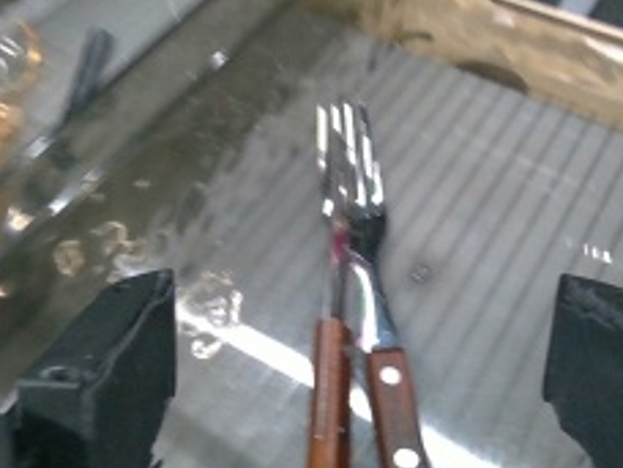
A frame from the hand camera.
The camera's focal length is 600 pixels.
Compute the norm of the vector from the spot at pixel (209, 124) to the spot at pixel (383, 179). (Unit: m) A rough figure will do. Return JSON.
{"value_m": 0.08}
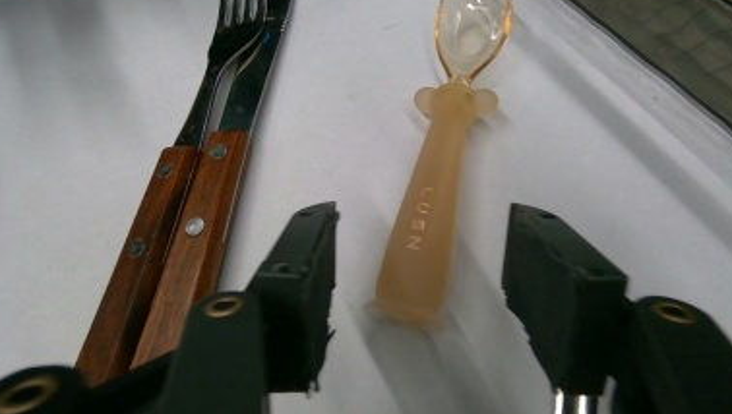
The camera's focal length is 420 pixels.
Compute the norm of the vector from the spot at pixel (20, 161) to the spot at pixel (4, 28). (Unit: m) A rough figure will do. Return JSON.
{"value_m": 0.09}
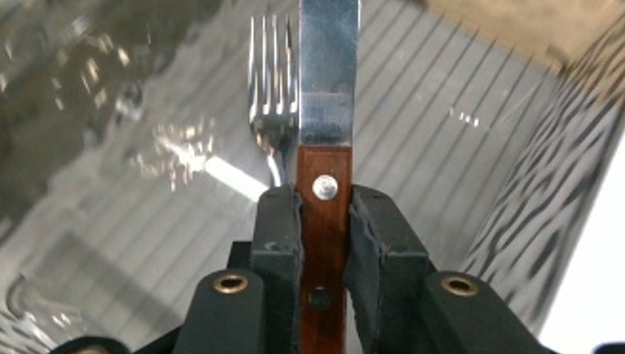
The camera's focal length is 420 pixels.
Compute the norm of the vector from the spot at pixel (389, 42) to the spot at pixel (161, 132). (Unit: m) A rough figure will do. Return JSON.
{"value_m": 0.13}
